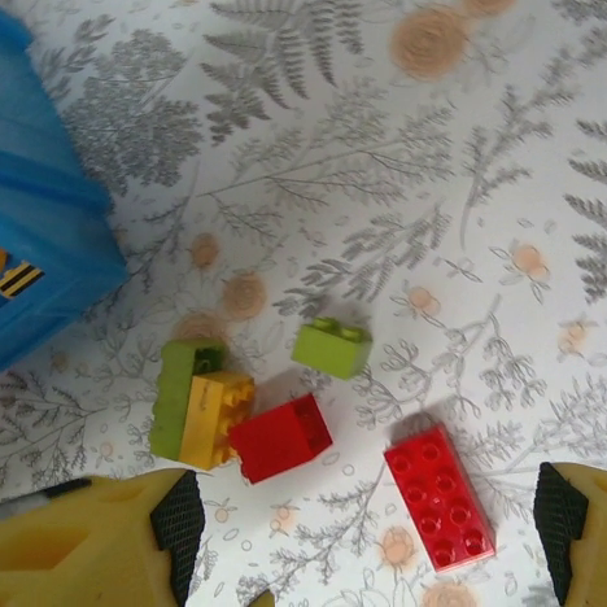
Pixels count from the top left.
[request] Which direction, right or left, would a robot push the orange-yellow lego at pixel [221, 398] to get it to the lime green lego at pixel [333, 348]?
[reply] right
[request] gripper needs to line up with the blue bin at pixel [16, 188] — move left or right?
[reply] left
[request] Which way in the image should the gripper move, vertically, to back off from the blue bin at pixel [16, 188]? Reply with up or down.
[reply] down
